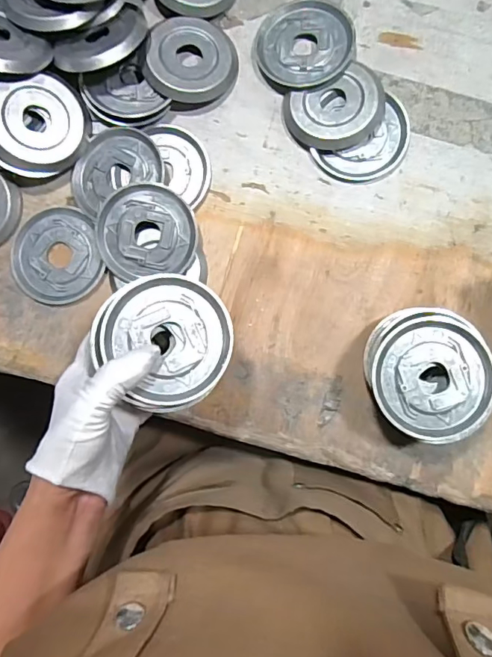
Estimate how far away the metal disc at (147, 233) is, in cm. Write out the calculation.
Endpoints: (95, 232), (198, 232)
Real size ≈ 8.7 cm
Size in pixels = 198 - 95 = 103 px
Focal length ≈ 480 px
Distance from the camera = focal length * real size / size in pixels = 480 * 8.7 / 103 = 40.5 cm
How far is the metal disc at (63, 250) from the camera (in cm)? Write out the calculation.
Endpoints: (58, 207), (58, 306)
Real size ≈ 8.6 cm
Size in pixels = 306 - 207 = 99 px
Distance from the camera = focal length * real size / size in pixels = 480 * 8.6 / 99 = 41.7 cm
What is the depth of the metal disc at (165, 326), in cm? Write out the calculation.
Endpoints: (88, 341), (233, 341)
Real size ≈ 9.8 cm
Size in pixels = 233 - 88 = 145 px
Distance from the camera = focal length * real size / size in pixels = 480 * 9.8 / 145 = 32.4 cm
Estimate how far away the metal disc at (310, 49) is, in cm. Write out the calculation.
Endpoints: (254, 44), (355, 44)
Real size ≈ 8.9 cm
Size in pixels = 355 - 254 = 101 px
Distance from the camera = focal length * real size / size in pixels = 480 * 8.9 / 101 = 42.3 cm
